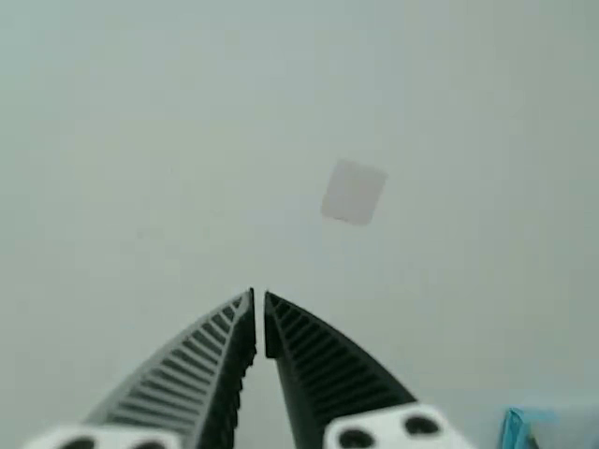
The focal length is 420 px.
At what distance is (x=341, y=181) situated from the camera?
405mm

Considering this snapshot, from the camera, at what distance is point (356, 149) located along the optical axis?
399mm

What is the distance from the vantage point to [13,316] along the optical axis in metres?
0.36

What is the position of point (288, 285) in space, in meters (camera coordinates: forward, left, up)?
(0.421, 0.009, -0.061)

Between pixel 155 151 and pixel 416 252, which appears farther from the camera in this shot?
pixel 416 252

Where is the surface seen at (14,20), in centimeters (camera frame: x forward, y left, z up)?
(31.8, 21.5, 15.5)

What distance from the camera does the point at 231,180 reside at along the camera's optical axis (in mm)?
384

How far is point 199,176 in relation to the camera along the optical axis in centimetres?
37.6

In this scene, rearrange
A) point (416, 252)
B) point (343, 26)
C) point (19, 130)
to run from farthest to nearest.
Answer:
point (416, 252) > point (343, 26) > point (19, 130)

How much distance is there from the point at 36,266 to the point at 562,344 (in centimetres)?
57.4

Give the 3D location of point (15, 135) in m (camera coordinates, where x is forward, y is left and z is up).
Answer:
(0.332, 0.222, 0.070)

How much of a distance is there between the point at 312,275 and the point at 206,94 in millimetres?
197

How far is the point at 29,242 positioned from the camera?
352mm

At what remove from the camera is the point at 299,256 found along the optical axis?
41.6cm

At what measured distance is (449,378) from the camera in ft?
1.60

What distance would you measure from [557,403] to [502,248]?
9.67 inches

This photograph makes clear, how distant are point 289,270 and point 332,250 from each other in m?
0.05

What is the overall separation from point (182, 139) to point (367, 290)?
0.770 ft

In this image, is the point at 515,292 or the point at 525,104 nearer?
the point at 525,104

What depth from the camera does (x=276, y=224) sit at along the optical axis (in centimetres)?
40.3

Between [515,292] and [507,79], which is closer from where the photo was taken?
[507,79]

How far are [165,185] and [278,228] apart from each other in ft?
0.36

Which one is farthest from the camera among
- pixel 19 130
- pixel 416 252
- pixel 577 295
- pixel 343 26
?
pixel 577 295
